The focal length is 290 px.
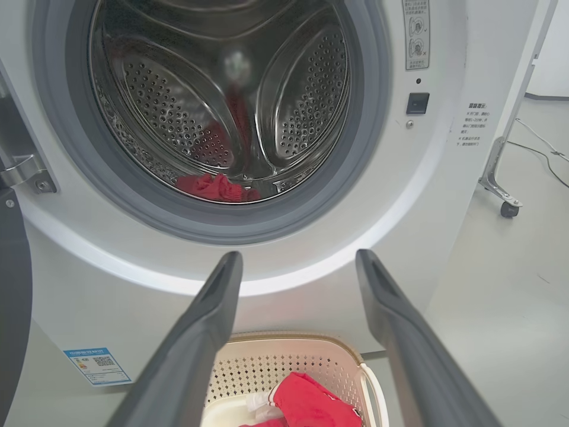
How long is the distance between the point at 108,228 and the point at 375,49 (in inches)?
12.87

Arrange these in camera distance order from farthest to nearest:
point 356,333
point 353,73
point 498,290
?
1. point 498,290
2. point 356,333
3. point 353,73

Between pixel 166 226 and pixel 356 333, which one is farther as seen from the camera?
pixel 356 333

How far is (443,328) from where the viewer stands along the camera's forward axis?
59.3 centimetres

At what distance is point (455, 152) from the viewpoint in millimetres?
294

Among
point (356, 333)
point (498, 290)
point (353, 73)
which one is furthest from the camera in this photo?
point (498, 290)

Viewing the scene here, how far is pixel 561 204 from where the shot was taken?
1065 mm

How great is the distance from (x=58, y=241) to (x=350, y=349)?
36.1 cm

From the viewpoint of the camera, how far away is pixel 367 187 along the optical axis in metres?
0.328

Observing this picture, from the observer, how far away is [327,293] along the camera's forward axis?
38.4 cm

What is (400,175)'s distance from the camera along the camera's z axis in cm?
32.4

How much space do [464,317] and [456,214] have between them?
43.9 centimetres

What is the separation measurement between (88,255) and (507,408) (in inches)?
27.62

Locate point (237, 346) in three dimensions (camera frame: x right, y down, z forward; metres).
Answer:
(-0.066, 0.189, 0.405)

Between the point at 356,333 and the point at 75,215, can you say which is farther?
the point at 356,333

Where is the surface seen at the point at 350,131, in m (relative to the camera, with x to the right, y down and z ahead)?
(0.072, -0.088, 0.312)

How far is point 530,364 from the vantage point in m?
0.548

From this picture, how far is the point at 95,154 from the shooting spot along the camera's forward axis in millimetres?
281

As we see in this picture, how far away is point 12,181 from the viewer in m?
0.256

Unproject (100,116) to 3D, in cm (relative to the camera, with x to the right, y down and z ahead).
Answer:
(-17.7, -9.3, 28.5)

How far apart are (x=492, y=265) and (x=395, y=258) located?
2.062 feet

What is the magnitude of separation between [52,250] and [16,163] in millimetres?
98

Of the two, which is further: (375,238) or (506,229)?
(506,229)
